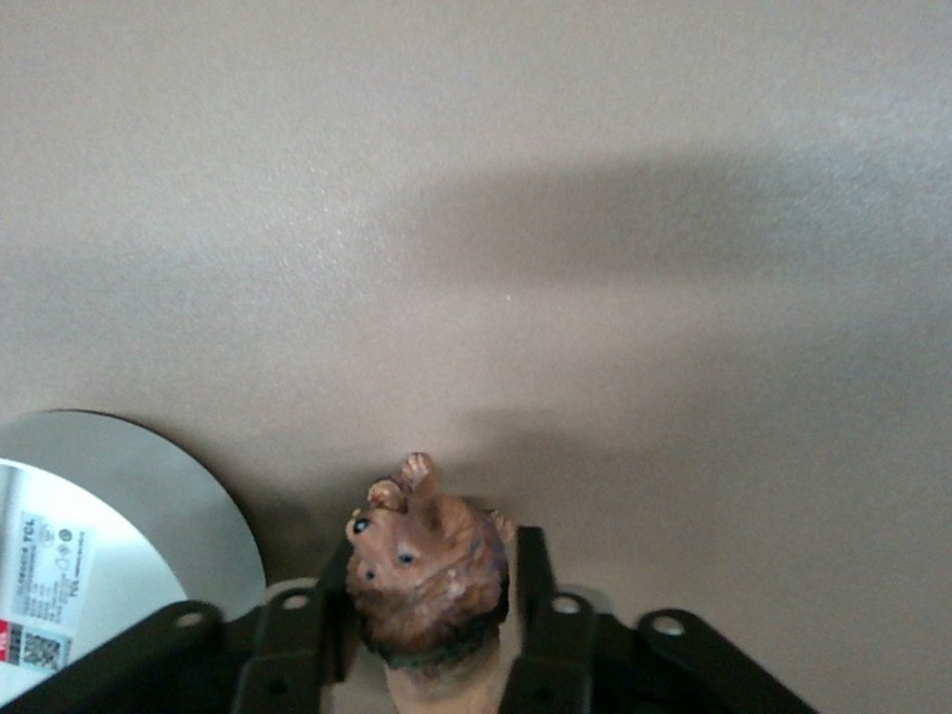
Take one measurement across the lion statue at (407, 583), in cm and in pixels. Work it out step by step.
Physical size ≈ 3.3 cm
Edges: (347, 583), (509, 583)
Apparent size = 509 - 347 = 162 px
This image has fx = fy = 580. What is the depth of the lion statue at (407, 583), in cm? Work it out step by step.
Distance from the camera = focal length * physical size / apparent size = 580 * 3.3 / 162 = 11.8 cm
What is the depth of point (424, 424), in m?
0.176
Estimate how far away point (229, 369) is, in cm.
17.5
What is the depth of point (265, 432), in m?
0.179
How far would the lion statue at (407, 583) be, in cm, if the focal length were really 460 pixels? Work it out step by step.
Distance from the camera = focal length * physical size / apparent size = 460 * 3.3 / 162 = 9.4 cm
